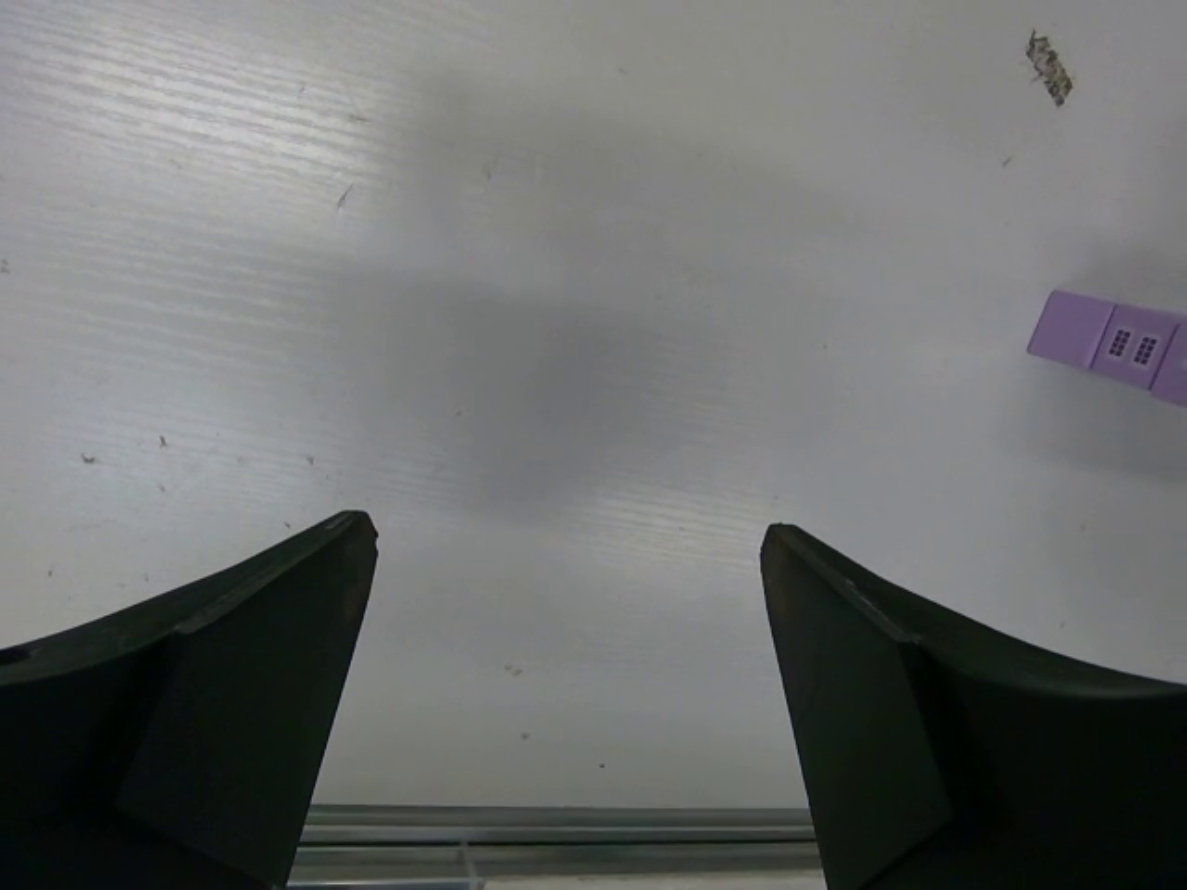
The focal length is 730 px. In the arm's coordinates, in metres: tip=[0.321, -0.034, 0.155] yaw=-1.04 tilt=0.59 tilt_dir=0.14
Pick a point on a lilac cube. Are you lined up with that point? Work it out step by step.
Lilac cube: pixel (1072, 319)
Spot straight below the gripper: (489, 373)
Offset right in the picture ≈ 0.256 m
Offset up in the picture ≈ 0.015 m
Picture right, in the arm's axes = (cos(yaw), sin(yaw)) = (cos(-1.04), sin(-1.04)) = (0.506, -0.862)
Picture up, in the arm's axes = (-sin(yaw), cos(yaw)) = (0.862, 0.506)
Move = offset right · picture right + offset up · picture up = 0.256 · (0.506, -0.862) + 0.015 · (0.862, 0.506) = (0.142, -0.213) m
Goal = tip + move = (0.321, -0.034) + (0.142, -0.213) = (0.463, -0.247) m
Length of the move = √(0.142² + (-0.213)²) = 0.256 m
Lined up (within 0.02 m)? 0.256 ≥ 0.02, so no
